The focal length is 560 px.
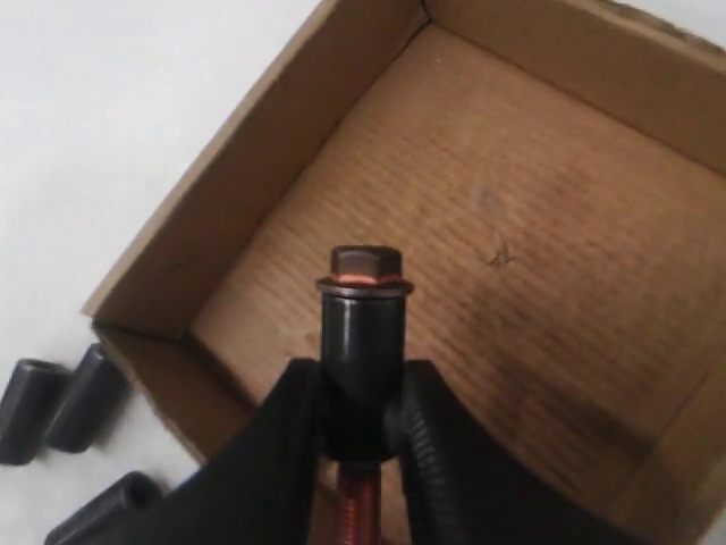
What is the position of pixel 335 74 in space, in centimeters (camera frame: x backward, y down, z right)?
(-18.8, -5.8, -1.0)

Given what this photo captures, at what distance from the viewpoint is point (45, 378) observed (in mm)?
200

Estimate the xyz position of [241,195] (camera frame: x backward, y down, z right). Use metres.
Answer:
(-0.186, -0.017, -0.042)

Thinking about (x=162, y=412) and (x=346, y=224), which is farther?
(x=346, y=224)

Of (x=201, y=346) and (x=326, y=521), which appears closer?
(x=326, y=521)

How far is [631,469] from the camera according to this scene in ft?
0.48

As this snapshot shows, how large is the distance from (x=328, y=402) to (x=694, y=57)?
0.12 meters

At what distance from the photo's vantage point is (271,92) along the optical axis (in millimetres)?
173

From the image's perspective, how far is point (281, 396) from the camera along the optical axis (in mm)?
97

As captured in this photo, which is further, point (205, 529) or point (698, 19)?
point (698, 19)

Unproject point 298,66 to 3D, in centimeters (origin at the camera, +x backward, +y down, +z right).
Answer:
(-17.5, -5.7, -2.1)

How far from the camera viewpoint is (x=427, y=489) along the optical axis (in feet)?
0.29

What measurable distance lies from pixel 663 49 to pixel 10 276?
244 mm

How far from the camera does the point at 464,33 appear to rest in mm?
188

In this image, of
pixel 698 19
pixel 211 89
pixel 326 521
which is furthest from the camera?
pixel 211 89

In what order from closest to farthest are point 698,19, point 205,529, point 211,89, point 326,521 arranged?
point 205,529, point 326,521, point 698,19, point 211,89

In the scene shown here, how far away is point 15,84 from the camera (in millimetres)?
259

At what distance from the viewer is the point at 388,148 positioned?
19.3cm

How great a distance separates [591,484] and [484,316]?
5.2 centimetres

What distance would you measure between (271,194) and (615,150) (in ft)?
0.37

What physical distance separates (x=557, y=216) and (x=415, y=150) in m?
0.05

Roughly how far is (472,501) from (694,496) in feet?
0.23

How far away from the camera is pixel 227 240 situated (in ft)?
0.63
